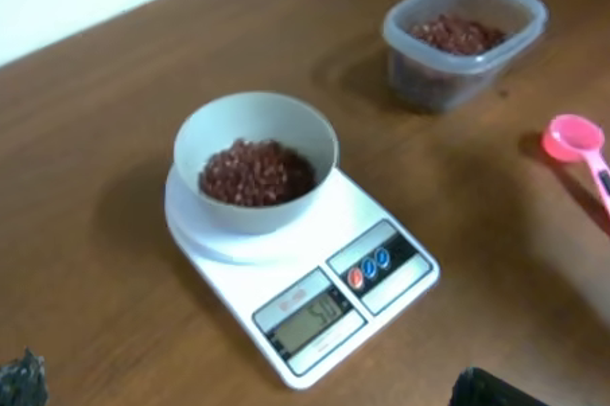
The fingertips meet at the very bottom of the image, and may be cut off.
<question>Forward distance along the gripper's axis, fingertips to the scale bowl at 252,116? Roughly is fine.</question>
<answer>30cm</answer>
